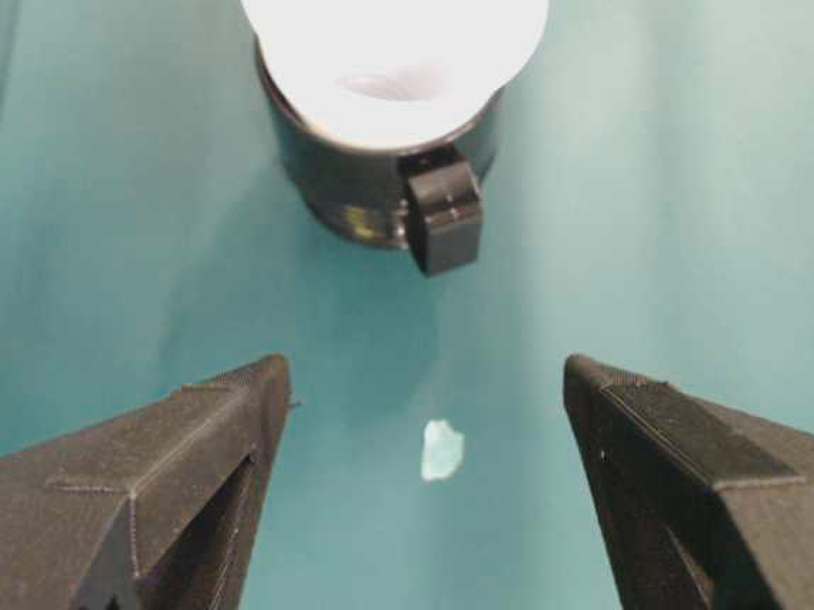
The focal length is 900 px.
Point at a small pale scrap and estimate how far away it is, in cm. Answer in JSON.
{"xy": [441, 448], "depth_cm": 27.3}
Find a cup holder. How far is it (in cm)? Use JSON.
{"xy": [372, 189], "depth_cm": 25.2}
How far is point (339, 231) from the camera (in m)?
0.291
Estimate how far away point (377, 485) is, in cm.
26.9
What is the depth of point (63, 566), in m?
0.086
